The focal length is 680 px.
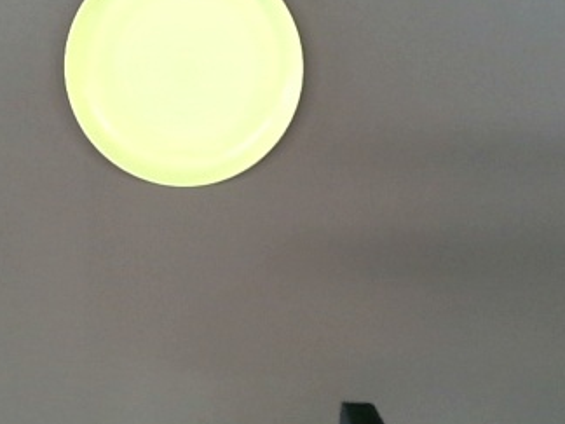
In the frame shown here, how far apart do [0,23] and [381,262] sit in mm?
372

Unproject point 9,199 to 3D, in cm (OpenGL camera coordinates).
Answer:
(-23.1, 1.0, -54.7)

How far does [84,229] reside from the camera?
56.3 centimetres

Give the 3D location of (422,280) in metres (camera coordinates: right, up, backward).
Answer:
(0.119, -0.058, -0.608)

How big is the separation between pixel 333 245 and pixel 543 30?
23.6 cm

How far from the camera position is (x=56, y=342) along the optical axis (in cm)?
59.6

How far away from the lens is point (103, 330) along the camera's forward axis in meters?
0.60

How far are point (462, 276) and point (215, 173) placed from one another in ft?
0.77

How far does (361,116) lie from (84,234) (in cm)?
25.2

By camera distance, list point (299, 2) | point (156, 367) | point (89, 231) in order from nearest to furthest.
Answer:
point (299, 2) → point (89, 231) → point (156, 367)

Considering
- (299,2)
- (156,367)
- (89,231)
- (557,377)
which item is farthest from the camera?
(557,377)

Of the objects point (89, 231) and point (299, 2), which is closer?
point (299, 2)

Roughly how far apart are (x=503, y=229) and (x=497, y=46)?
154 mm

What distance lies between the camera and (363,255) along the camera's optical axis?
59.5 cm

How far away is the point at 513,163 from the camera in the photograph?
1.904ft

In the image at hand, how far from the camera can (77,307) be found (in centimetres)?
58.6

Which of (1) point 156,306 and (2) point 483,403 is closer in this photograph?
(1) point 156,306

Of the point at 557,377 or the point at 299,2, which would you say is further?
the point at 557,377

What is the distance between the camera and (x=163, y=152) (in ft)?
1.78

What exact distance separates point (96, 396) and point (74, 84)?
292 millimetres

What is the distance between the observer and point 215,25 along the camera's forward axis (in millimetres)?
516

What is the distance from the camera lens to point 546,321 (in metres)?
0.63

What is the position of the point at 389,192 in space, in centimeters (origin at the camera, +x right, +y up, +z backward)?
(8.7, 1.7, -57.9)
